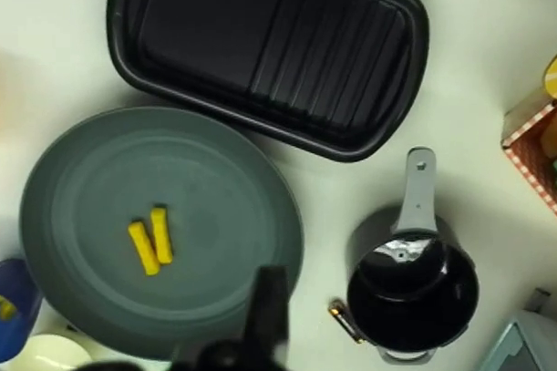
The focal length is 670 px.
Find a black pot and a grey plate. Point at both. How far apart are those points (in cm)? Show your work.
Black pot: pixel (411, 297), depth: about 63.9 cm
Grey plate: pixel (139, 158), depth: about 58.8 cm
Difference across the image: about 27.7 cm
Depth difference = 63.9 - 58.8 = 5.1 cm
Total distance = sqrt(difference across the image^2 + depth difference^2) = sqrt(27.7^2 + 5.1^2) = 28.2 cm
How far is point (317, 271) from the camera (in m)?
0.65
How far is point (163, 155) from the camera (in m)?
0.59
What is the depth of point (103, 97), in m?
0.58
